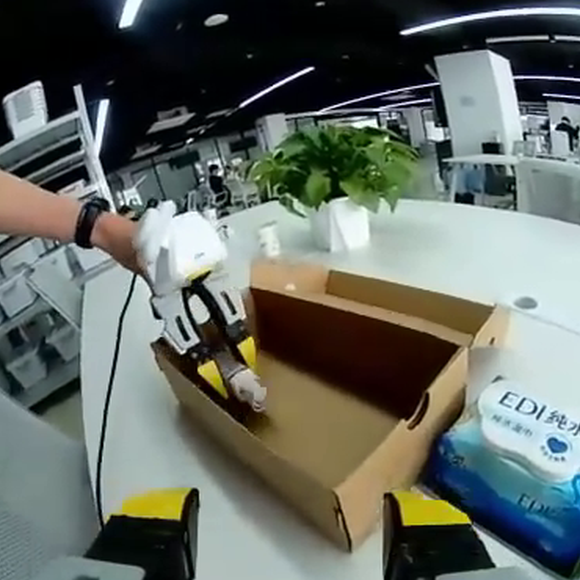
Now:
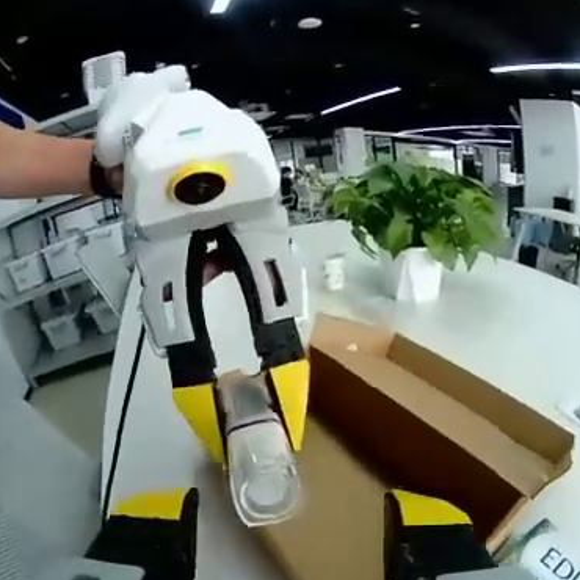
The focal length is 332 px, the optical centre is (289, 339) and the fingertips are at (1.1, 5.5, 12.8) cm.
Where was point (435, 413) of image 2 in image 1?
[372, 316]
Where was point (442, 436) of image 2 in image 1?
[376, 320]
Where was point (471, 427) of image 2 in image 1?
[410, 320]
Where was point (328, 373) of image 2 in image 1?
[270, 308]
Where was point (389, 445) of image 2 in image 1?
[332, 348]
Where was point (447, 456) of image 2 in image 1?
[386, 337]
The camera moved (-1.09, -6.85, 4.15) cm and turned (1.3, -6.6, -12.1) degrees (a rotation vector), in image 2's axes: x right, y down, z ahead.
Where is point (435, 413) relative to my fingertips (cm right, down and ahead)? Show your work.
Same point in image 1: (372, 316)
Lens distortion: too large to triangulate
Depth ≈ 31.3 cm
Right of the camera ≈ 15.1 cm
Down from the camera ≈ 7.6 cm
From the fingertips = (right, down, depth) - fingertips = (15.1, 7.6, 31.3) - (1.1, 5.5, 12.8) = (14.0, 2.1, 18.5) cm
Would closing now pinch that exact spot? no
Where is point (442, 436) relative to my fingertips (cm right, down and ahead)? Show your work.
Same point in image 1: (376, 320)
Lens distortion: too large to triangulate
Depth ≈ 24.1 cm
Right of the camera ≈ 12.5 cm
Down from the camera ≈ 7.9 cm
From the fingertips = (right, down, depth) - fingertips = (12.5, 7.9, 24.1) - (1.1, 5.5, 12.8) = (11.4, 2.4, 11.3) cm
Would closing now pinch that exact spot? no
